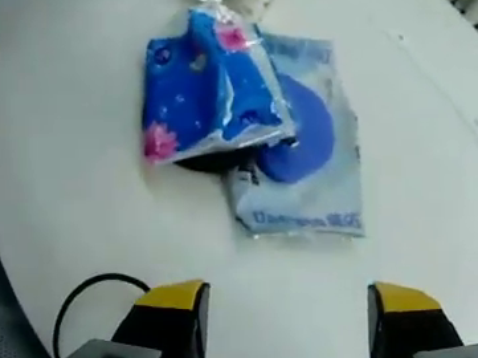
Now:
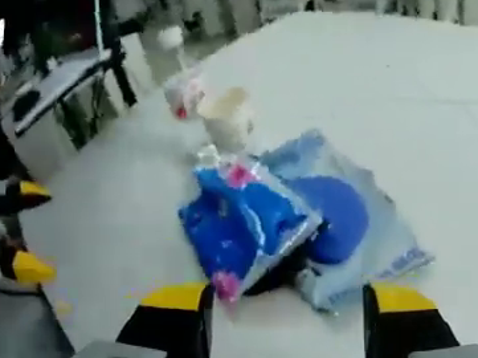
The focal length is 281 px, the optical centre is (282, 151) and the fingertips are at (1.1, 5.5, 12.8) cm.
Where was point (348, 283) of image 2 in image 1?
[280, 209]
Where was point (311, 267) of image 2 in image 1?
[253, 172]
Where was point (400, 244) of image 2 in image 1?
[345, 202]
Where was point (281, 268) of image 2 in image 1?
[224, 155]
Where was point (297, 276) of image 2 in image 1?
[232, 171]
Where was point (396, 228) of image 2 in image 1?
[349, 184]
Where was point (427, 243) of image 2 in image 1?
[368, 215]
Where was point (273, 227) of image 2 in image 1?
[241, 111]
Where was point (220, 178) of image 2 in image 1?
[213, 30]
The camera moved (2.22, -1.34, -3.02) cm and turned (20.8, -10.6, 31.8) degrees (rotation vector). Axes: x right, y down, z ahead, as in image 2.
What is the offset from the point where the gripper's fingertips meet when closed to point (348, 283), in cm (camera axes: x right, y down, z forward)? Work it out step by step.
Match in image 1: (280, 209)
Lens distortion: too large to triangulate
Estimated depth ≈ 20.8 cm
Right of the camera ≈ 5.5 cm
Down from the camera ≈ 10.8 cm
From the fingertips = (right, down, depth) - fingertips = (5.5, 10.8, 20.8) - (1.1, 5.5, 12.8) = (4.4, 5.3, 8.0) cm
Would closing now pinch that exact spot? no
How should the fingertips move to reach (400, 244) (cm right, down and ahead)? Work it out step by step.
Match in image 1: (345, 202)
Lens distortion: too large to triangulate
Estimated depth ≈ 22.2 cm
Right of the camera ≈ 10.4 cm
Down from the camera ≈ 8.2 cm
From the fingertips = (right, down, depth) - fingertips = (10.4, 8.2, 22.2) - (1.1, 5.5, 12.8) = (9.3, 2.7, 9.4) cm
Would closing now pinch that exact spot? no
